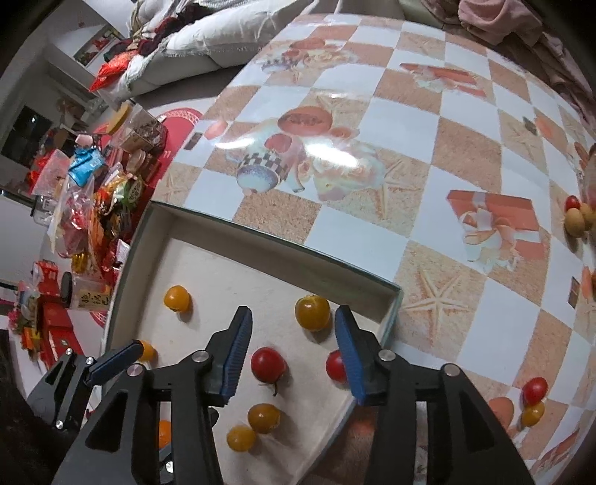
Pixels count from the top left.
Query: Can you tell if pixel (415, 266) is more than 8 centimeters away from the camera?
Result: Yep.
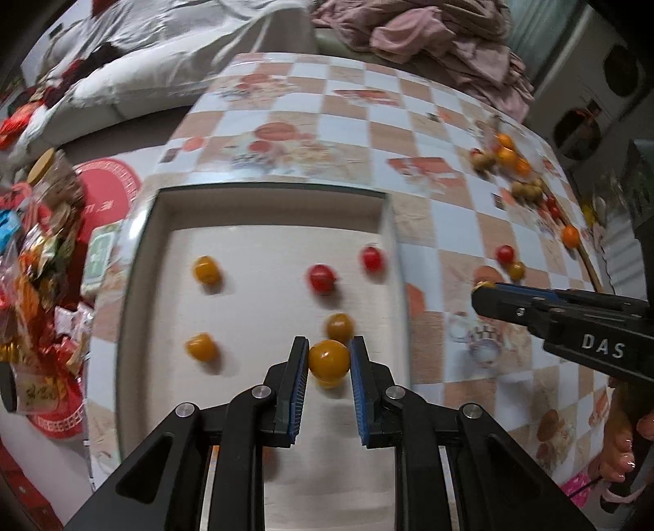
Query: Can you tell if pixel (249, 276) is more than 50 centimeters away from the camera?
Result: Nope.
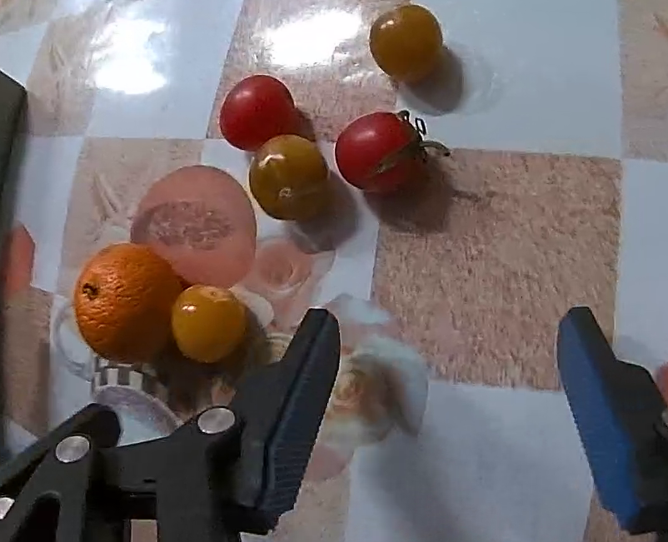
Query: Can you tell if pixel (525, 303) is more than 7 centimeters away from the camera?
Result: Yep.
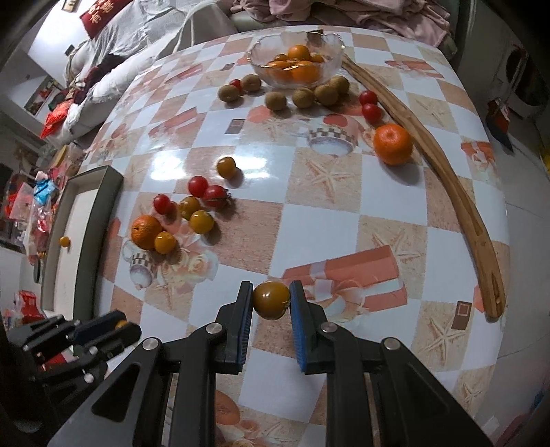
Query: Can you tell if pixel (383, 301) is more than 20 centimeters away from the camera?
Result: Nope.
